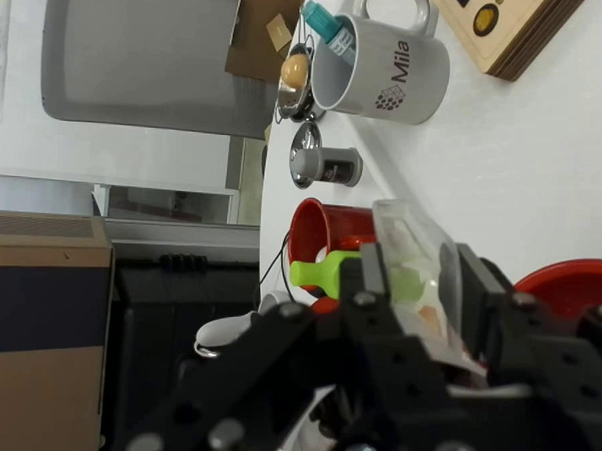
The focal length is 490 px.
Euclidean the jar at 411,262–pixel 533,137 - 10 in
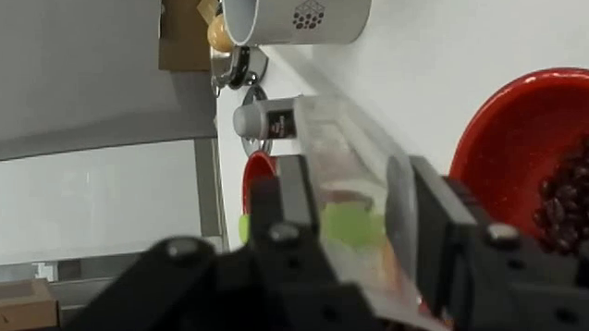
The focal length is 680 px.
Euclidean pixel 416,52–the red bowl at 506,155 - 6 in
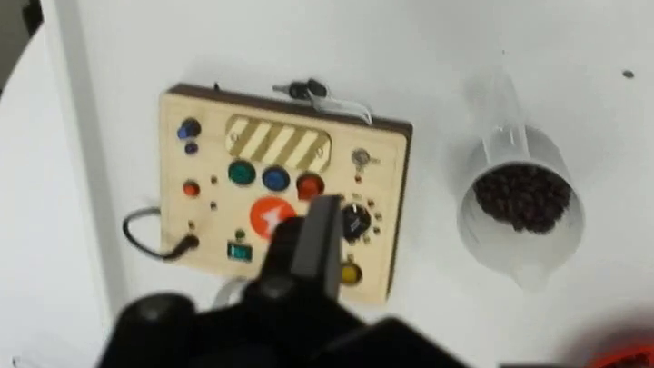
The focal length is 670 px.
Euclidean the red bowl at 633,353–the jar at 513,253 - 5 in
